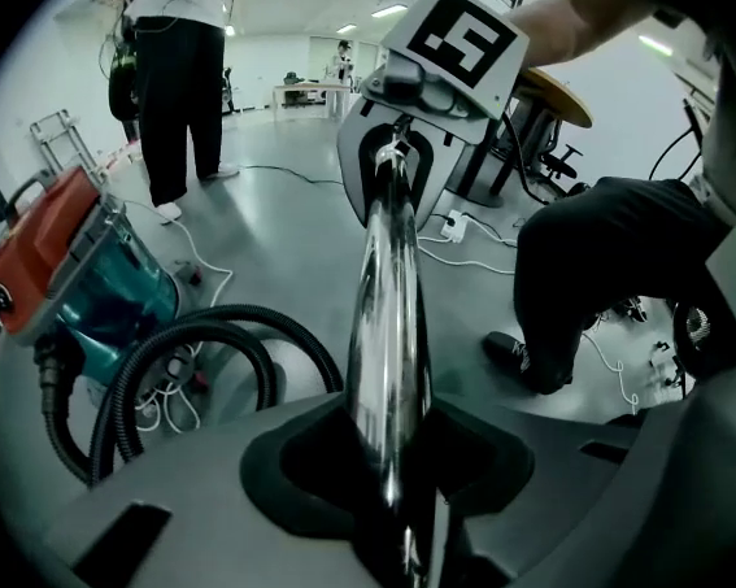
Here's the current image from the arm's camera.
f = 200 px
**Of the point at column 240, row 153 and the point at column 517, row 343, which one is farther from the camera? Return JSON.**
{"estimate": "point at column 240, row 153"}

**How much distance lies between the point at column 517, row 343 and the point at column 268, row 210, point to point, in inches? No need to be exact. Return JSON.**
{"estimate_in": 38}

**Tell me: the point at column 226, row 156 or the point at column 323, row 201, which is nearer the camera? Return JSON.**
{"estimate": "point at column 323, row 201"}

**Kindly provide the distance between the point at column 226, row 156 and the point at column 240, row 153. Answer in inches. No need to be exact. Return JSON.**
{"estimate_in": 5}

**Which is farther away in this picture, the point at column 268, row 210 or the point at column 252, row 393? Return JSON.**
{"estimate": "point at column 268, row 210"}

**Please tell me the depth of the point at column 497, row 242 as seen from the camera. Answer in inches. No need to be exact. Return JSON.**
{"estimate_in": 32}

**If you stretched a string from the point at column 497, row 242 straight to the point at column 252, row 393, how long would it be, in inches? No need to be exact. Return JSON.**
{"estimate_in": 43}

